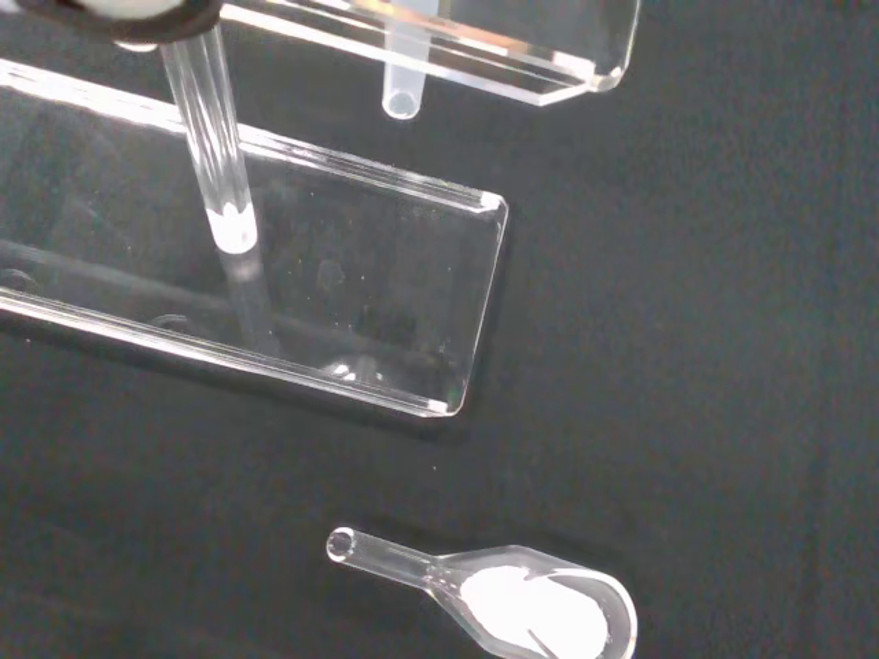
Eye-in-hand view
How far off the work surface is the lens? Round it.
Approx. 12 inches.
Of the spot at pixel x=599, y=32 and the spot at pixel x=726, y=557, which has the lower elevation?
The spot at pixel x=726, y=557.
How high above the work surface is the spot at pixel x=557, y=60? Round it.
Approx. 7 inches.
